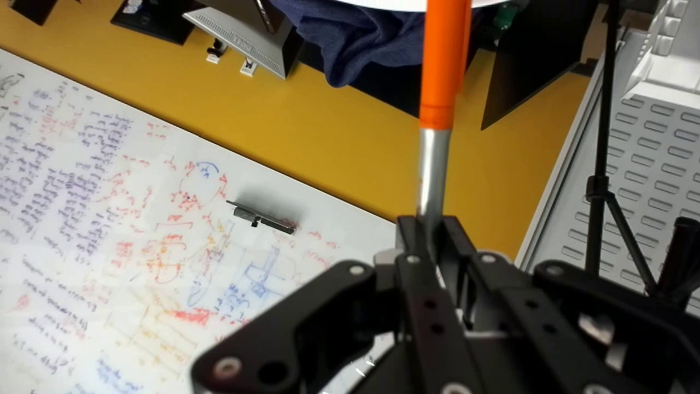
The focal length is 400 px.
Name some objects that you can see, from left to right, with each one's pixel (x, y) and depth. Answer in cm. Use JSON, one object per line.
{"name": "whiteboard", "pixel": [134, 243], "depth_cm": 187.4}
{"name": "dark blue cloth", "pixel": [349, 37], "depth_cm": 68.7}
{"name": "gray slotted metal panel", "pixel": [653, 161], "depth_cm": 109.9}
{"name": "black tripod", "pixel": [680, 276], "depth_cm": 53.6}

